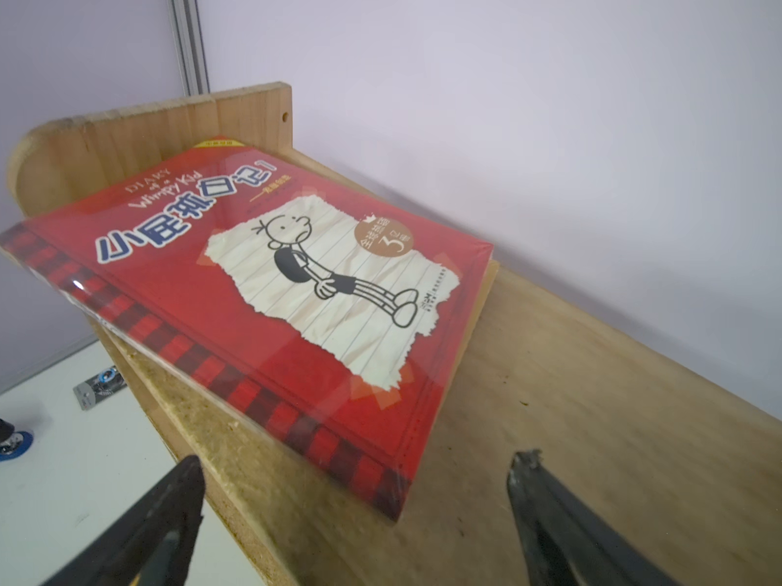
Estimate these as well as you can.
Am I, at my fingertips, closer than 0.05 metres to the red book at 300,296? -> no
